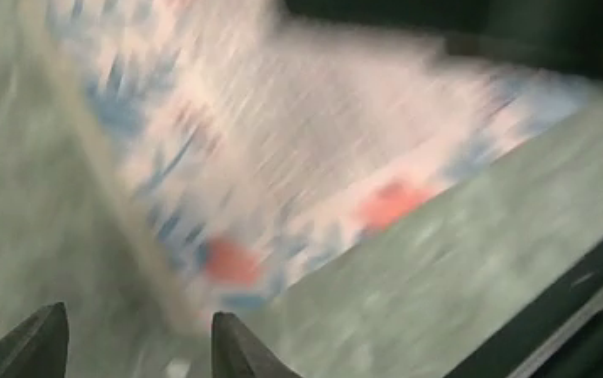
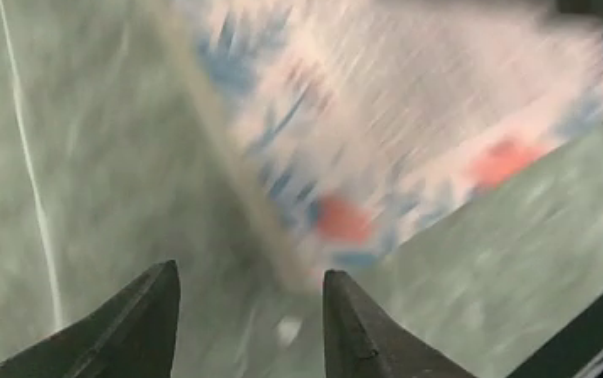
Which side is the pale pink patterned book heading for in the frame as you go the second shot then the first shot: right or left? left
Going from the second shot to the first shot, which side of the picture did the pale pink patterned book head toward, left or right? left
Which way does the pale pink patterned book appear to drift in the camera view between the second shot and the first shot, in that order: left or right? left
